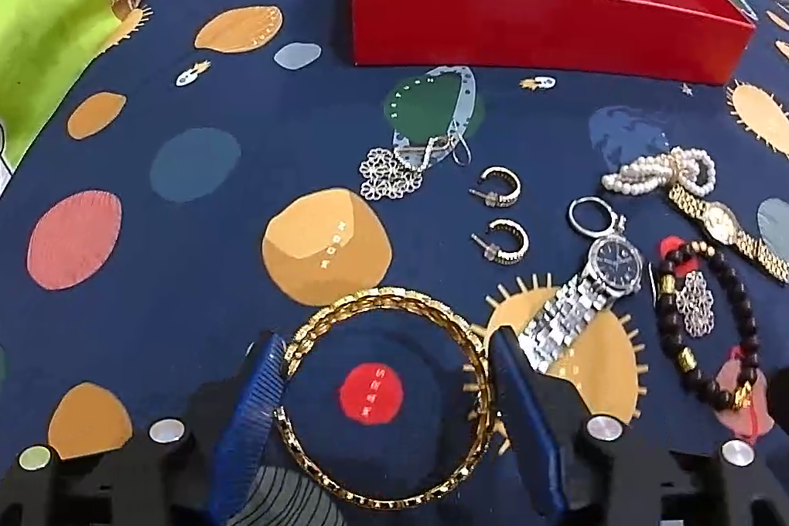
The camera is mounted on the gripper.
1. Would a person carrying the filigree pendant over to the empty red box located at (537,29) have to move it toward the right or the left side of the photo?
right
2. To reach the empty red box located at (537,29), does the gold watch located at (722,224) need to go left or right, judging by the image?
left
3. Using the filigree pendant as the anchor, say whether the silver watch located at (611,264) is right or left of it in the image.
right
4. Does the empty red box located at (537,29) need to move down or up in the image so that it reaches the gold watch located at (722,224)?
down
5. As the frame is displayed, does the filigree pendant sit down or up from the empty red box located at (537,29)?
down
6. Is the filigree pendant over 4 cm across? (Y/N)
N
